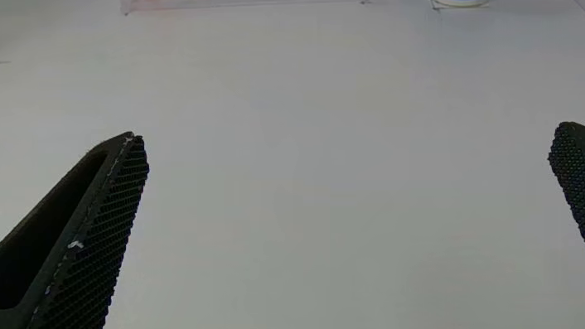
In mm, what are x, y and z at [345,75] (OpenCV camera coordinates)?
(41, -68, 417)

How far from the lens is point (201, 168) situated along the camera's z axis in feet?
1.118

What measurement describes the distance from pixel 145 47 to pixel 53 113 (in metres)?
0.107

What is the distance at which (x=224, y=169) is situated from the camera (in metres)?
0.338

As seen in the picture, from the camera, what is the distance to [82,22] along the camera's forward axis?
0.518m

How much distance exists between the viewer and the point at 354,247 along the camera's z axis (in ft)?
0.928

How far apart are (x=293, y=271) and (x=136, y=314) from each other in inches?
3.09

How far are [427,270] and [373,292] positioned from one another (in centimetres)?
3.1

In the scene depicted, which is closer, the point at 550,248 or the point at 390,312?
the point at 390,312

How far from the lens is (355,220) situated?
0.298 m

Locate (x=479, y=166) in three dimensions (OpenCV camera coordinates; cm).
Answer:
(11.4, 0.2, 32.7)

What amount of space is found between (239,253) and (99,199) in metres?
0.189

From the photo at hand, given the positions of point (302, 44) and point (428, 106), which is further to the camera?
point (302, 44)

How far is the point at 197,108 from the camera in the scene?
39.3cm

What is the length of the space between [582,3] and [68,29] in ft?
1.572

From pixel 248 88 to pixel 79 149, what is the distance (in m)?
0.128

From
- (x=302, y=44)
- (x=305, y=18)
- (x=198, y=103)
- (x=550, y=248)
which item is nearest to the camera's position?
(x=550, y=248)

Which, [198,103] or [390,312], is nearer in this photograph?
[390,312]

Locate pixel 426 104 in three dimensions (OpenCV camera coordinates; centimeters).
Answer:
(9.5, -4.2, 38.1)

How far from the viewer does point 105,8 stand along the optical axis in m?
0.540

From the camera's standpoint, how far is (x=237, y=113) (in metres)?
0.385

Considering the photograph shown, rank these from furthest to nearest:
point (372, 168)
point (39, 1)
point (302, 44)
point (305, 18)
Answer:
point (39, 1) > point (305, 18) > point (302, 44) > point (372, 168)

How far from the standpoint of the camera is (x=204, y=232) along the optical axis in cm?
29.8
